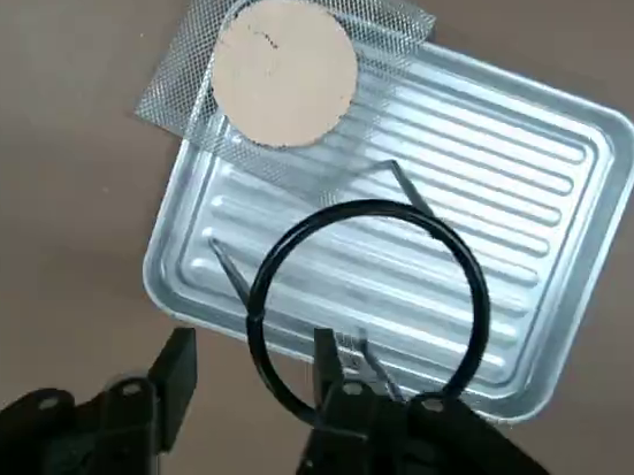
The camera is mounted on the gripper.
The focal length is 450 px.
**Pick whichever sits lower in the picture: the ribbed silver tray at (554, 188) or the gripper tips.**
the gripper tips

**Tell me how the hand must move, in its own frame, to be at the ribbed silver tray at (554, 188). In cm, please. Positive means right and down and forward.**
[17.4, -4.6, 12.5]

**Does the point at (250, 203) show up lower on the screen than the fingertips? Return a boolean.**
false

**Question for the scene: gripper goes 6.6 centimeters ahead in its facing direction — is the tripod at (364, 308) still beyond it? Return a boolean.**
true

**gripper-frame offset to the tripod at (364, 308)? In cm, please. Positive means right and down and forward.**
[5.8, 2.8, 11.6]

